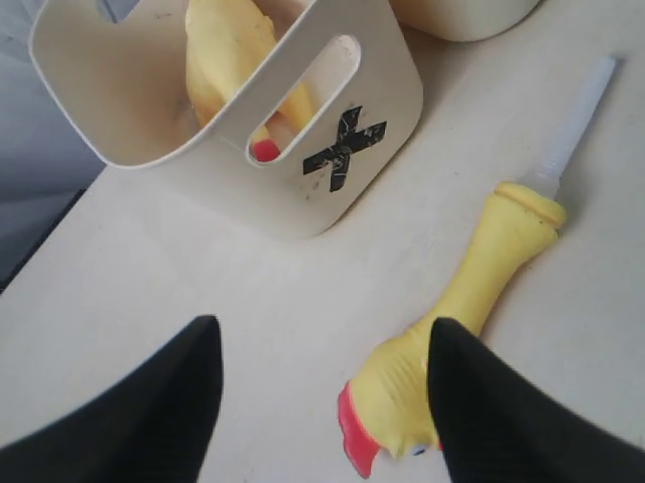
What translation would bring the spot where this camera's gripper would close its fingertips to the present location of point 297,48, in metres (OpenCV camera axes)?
(-0.012, -0.110, 0.108)

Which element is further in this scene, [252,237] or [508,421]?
[252,237]

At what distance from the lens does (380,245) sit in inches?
12.74

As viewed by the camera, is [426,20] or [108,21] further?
[108,21]

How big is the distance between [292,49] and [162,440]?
18.4cm

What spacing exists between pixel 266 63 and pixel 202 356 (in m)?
0.153

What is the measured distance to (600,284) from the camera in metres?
0.256

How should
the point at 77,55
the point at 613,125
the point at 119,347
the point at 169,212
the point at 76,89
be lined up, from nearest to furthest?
the point at 613,125, the point at 76,89, the point at 77,55, the point at 119,347, the point at 169,212

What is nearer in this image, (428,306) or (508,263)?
(508,263)

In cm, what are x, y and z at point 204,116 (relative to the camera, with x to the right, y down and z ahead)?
(-8.5, -7.5, 36.1)

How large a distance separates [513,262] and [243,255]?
0.647ft

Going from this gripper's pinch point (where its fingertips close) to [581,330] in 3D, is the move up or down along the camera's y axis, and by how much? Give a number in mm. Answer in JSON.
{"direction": "down", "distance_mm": 24}

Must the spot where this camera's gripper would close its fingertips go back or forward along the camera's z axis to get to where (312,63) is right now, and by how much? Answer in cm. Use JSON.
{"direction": "forward", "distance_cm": 12.0}

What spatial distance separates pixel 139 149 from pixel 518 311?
234 mm

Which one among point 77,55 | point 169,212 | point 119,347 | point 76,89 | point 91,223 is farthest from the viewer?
point 91,223

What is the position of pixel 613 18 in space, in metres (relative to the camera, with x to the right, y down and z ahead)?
(0.181, -0.124, 0.310)

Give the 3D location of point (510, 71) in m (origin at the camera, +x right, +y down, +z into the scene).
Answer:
(0.125, -0.097, 0.329)

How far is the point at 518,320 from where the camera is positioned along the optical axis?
26.7 centimetres

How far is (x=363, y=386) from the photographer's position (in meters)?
0.257

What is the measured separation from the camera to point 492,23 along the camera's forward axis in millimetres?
327

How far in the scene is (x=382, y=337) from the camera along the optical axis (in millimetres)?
299

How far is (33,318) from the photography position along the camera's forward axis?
1.522 ft

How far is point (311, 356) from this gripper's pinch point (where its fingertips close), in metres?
0.204

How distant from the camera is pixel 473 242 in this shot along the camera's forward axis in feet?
0.874

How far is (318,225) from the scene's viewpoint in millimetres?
332

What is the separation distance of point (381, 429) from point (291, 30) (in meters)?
0.196

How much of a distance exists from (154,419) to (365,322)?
239 millimetres
